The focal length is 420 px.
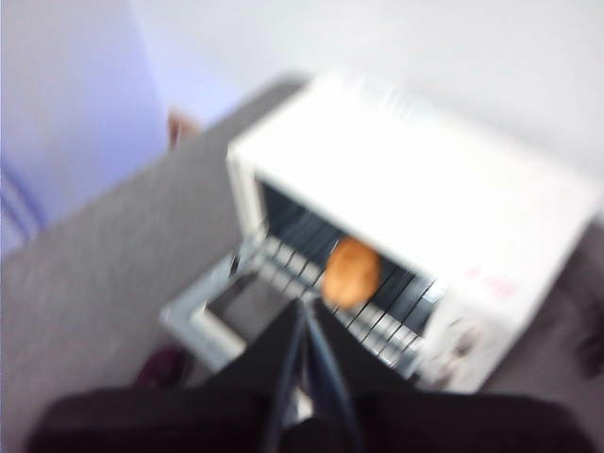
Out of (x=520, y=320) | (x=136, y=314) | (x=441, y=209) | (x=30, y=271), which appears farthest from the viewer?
(x=30, y=271)

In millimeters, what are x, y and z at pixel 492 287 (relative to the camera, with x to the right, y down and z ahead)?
(161, 55, 377)

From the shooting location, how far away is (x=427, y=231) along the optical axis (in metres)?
0.418

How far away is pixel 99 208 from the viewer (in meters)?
0.729

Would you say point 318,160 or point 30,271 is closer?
point 318,160

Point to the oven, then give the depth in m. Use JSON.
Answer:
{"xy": [425, 208], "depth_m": 0.438}

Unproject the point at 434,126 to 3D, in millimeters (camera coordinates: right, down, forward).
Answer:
(153, -121, 523)

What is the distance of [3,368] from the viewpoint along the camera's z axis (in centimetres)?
54.7

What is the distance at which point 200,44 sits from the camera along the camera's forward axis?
1.101 m

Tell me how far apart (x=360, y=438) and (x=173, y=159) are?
0.803 meters

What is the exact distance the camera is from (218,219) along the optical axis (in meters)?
0.711

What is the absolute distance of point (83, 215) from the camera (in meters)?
0.718

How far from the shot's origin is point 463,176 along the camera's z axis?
18.35 inches

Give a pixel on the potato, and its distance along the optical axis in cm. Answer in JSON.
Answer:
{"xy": [351, 271], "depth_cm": 47.1}

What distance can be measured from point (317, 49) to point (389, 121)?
0.386m

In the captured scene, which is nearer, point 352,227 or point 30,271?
point 352,227

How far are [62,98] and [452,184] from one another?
1.231 meters

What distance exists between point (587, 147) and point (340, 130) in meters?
0.388

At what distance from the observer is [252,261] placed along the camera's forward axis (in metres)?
0.640
